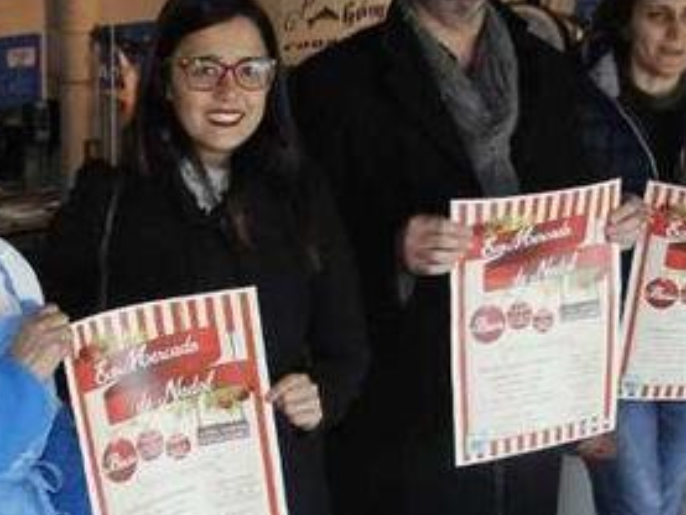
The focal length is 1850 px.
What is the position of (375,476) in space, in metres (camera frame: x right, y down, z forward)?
(0.05, 0.37, 3.10)

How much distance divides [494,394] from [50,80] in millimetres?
11579

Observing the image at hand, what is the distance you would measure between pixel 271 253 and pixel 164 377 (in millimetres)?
271

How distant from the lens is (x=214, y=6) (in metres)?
2.54

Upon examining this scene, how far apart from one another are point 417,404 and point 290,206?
0.53 metres

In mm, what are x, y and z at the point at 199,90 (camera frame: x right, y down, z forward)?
(-195, -227, 2558)

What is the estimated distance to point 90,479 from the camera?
8.11 feet

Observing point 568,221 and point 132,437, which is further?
point 568,221

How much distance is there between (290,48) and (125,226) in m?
12.6

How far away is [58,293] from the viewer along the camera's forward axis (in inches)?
102

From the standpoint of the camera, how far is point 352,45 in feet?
10.1

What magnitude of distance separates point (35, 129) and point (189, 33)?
1191cm

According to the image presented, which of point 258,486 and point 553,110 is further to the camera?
point 553,110

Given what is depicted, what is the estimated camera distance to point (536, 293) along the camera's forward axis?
10.2 feet

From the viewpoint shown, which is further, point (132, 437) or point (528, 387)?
point (528, 387)

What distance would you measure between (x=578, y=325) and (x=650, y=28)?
57 centimetres

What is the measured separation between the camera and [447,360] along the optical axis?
3.09m

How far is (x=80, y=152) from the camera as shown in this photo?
14304mm

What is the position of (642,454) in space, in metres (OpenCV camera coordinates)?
(0.59, 0.39, 3.61)

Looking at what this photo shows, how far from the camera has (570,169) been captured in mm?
3167

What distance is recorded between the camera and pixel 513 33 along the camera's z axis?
314 centimetres
